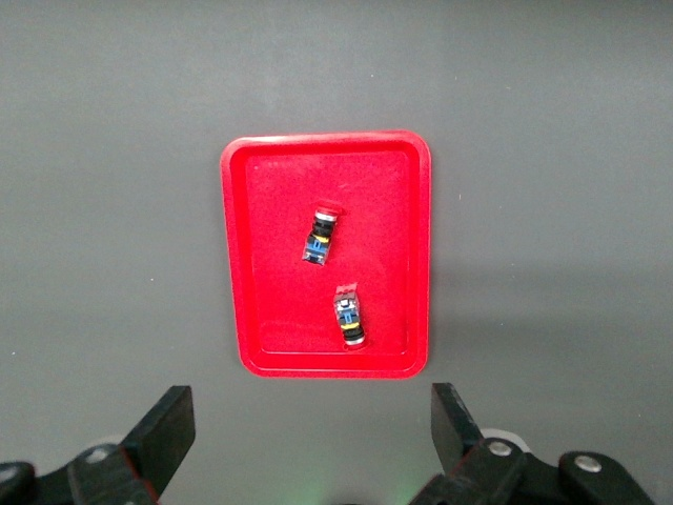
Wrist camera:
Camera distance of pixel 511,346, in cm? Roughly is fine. ~57 centimeters
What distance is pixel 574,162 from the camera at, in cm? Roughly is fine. ~51 centimeters
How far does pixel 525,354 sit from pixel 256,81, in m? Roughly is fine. ~0.52 meters
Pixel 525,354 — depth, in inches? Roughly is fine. ~23 inches
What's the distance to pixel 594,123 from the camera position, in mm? ~497 millimeters
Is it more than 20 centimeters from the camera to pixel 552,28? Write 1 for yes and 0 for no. 1
